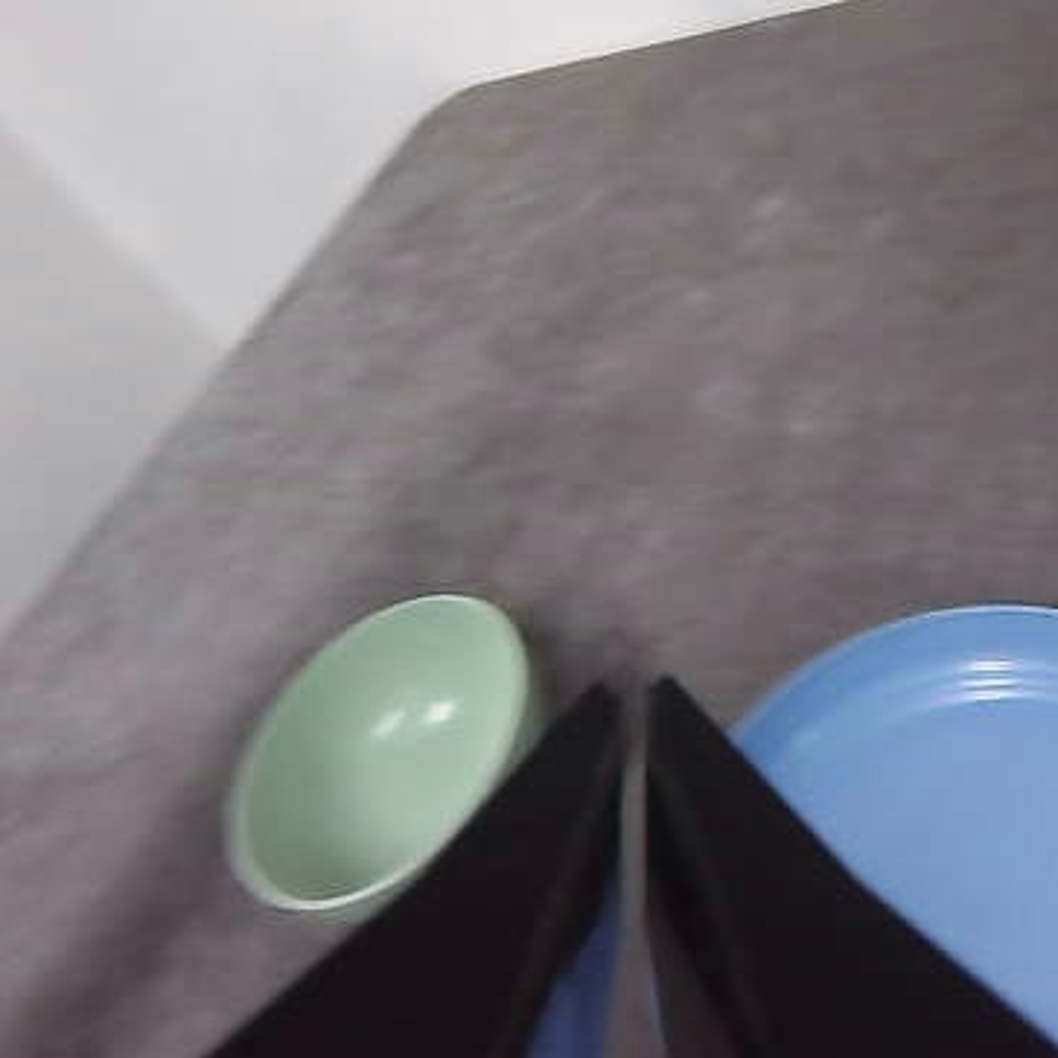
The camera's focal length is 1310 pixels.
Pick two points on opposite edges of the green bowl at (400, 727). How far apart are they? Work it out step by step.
Physical span ≈ 14.4 cm
Opposite edges: (245, 883), (509, 620)
Apparent span = √((509 - 245)² + (883 - 620)²) = 373 px
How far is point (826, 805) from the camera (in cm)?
44.3
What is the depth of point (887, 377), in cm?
58.3
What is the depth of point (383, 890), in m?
0.505
